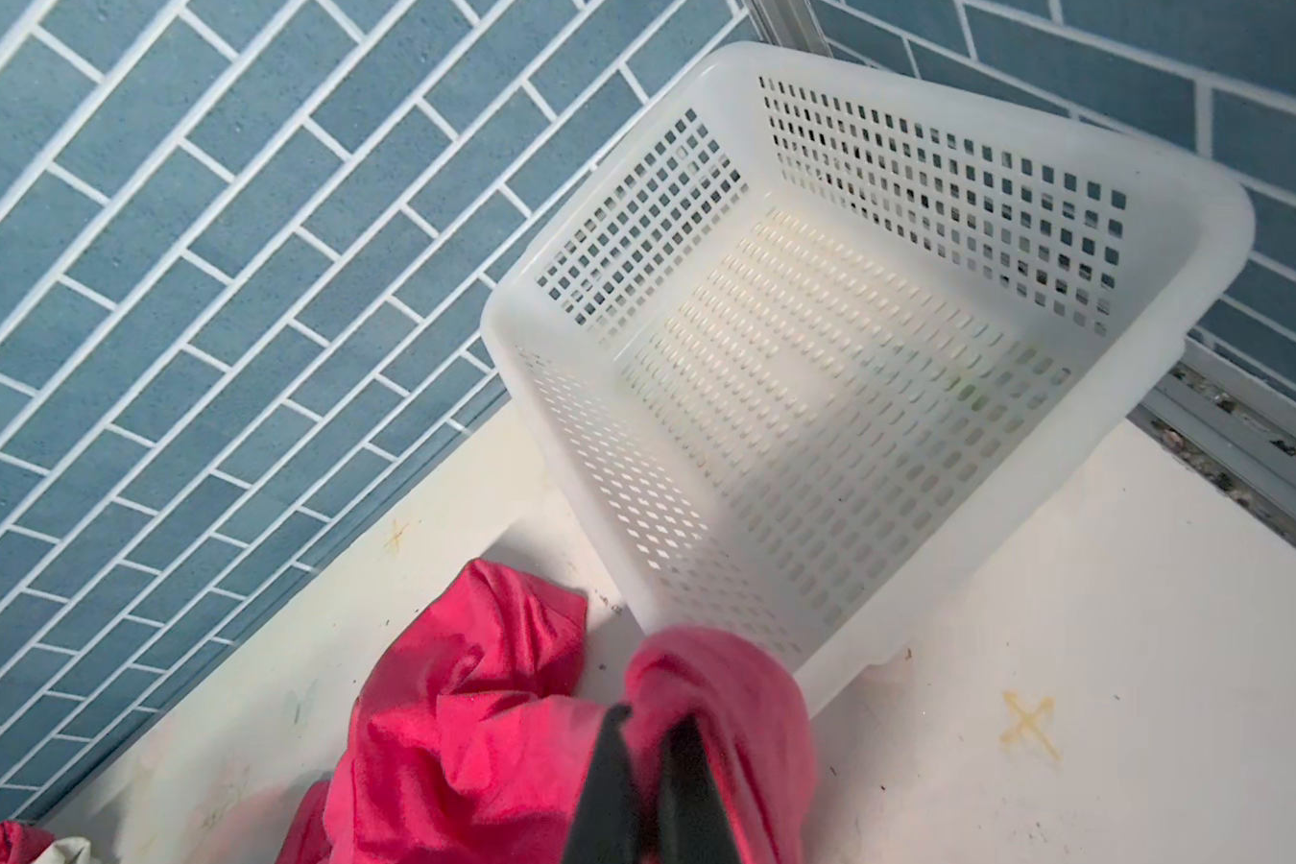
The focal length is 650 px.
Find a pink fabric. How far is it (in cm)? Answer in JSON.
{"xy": [430, 830], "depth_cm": 36.6}
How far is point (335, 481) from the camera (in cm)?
61.5
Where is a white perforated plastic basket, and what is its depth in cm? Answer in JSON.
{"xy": [866, 286], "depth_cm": 42.3}
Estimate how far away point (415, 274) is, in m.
0.526
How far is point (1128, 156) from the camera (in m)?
0.246
